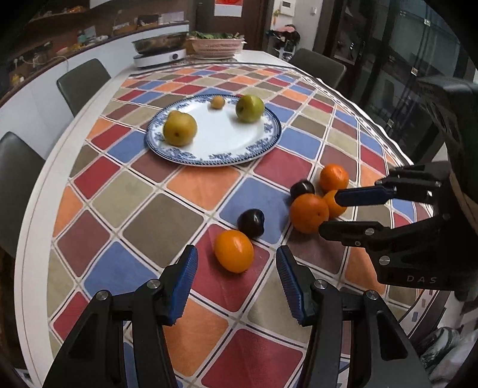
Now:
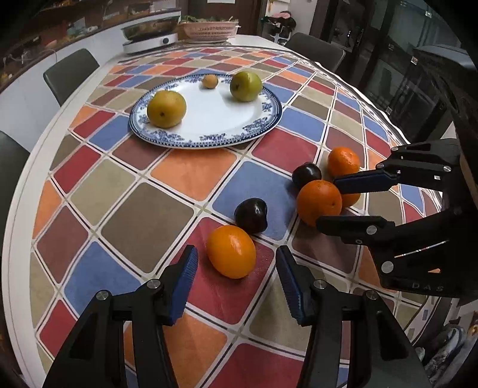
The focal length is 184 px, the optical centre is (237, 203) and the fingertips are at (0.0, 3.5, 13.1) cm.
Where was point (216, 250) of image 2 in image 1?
[222, 249]
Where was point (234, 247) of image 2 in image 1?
[237, 247]
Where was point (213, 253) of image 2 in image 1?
[219, 251]
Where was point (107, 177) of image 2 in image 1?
[126, 187]
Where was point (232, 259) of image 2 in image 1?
[234, 256]
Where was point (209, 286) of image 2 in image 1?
[214, 278]
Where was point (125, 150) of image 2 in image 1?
[142, 164]
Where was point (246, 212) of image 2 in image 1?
[246, 220]
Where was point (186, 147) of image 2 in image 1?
[197, 164]
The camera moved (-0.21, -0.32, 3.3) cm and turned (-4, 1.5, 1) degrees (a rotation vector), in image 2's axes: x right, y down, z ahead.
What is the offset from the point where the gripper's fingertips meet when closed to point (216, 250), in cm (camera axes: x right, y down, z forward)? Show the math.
Same point in image 1: (222, 249)
Lens distortion: small
Without the rotation = (222, 249) rotated by (4, -1.5, -1) degrees = (218, 236)
Parallax in y = 236 − 250 = -14 px
Pixels from centre = 236 − 203 = 33 px
Depth = (focal length × move down − pixels from centre × move ahead) / parallax = (184 × (-0.32) − 33 × 3.3) / (-14) = (-58.88 − 108.9) / (-14) = -167.78 / (-14) = 12.0 cm
Right of the camera = (x − centre x) × depth / focal length = (216 − 237) × 12.0 / 184 = -1.4 cm
Down from the camera = (y − centre y) × depth / focal length = (250 − 203) × 12.0 / 184 = 3.1 cm
Offset = (right, down, depth) − fingertips = (-1.4, 3.1, 12.0) − (0.0, 3.5, 13.1) = (-1.4, -0.4, -1.1) cm
Between the fingers? yes
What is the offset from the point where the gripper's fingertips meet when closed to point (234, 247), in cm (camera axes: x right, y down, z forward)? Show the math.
Same point in image 1: (237, 247)
Lens distortion: small
Without the rotation = (237, 247) rotated by (4, -1.5, -1) degrees = (233, 234)
Parallax in y = 234 − 247 = -13 px
Pixels from centre = 234 − 203 = 31 px
Depth = (focal length × move down − pixels from centre × move ahead) / parallax = (184 × (-0.32) − 31 × 3.3) / (-13) = (-58.88 − 102.3) / (-13) = -161.18 / (-13) = 12.4 cm
Right of the camera = (x − centre x) × depth / focal length = (234 − 237) × 12.4 / 184 = -0.2 cm
Down from the camera = (y − centre y) × depth / focal length = (247 − 203) × 12.4 / 184 = 3.0 cm
Offset = (right, down, depth) − fingertips = (-0.2, 3.0, 12.4) − (0.0, 3.5, 13.1) = (-0.2, -0.5, -0.7) cm
Between the fingers? yes
